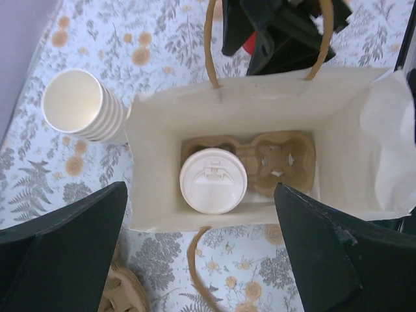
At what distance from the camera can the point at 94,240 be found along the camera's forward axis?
0.108 meters

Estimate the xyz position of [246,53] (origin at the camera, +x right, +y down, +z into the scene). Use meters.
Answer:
(0.085, -0.205, 0.494)

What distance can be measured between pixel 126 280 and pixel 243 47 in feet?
1.533

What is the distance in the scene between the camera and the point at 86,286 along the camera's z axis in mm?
101

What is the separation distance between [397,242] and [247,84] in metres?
0.182

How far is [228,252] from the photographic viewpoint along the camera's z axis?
0.450 metres

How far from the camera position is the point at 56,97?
1.158 feet

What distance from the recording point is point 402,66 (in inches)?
17.69

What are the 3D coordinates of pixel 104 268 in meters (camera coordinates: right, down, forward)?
(-0.046, 0.052, 0.119)

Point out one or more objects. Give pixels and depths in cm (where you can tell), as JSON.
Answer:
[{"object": "cardboard carrier", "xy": [286, 157], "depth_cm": 36.7}, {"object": "lidded cup", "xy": [214, 182], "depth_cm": 33.3}, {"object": "paper bag", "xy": [163, 111]}]

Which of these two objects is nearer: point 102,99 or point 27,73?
point 102,99

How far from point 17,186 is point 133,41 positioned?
391mm

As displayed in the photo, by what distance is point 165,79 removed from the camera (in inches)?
20.18

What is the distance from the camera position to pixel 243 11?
209mm

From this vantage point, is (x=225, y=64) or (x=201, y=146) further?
(x=225, y=64)

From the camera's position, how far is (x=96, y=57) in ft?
1.784

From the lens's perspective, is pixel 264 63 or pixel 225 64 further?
pixel 225 64

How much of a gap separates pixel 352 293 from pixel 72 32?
67.2 centimetres
